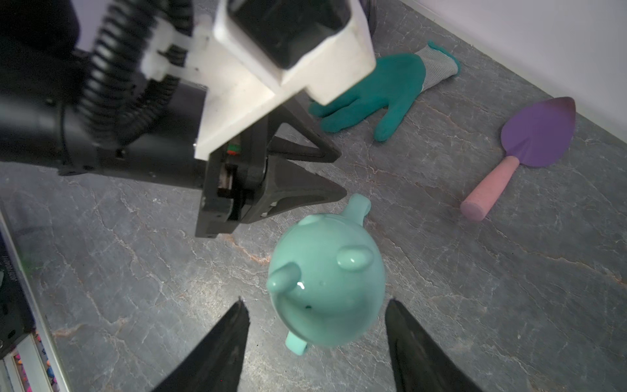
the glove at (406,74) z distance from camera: 32.2cm.
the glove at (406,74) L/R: Right.
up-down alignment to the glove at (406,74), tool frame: 8.6cm up.
